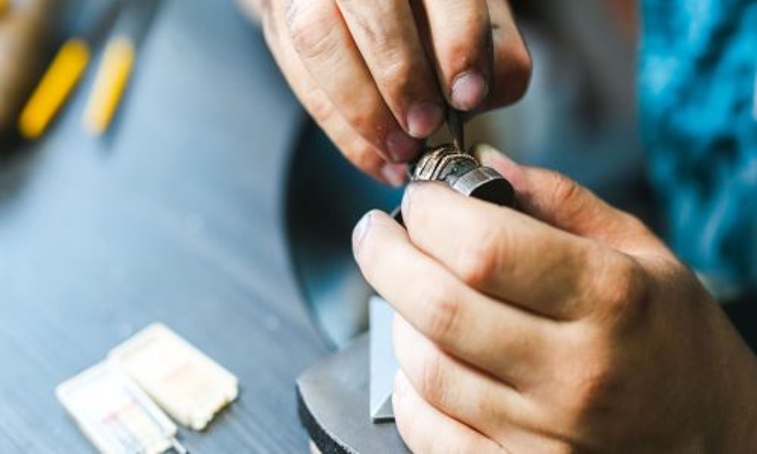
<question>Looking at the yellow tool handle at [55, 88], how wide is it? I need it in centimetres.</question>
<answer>1.1 cm</answer>
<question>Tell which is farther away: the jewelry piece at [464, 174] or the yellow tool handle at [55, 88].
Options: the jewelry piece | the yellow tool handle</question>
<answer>the yellow tool handle</answer>
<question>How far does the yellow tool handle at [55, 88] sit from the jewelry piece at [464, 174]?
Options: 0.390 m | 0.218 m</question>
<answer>0.218 m</answer>
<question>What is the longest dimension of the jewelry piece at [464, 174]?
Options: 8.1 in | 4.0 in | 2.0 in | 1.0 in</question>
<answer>1.0 in</answer>
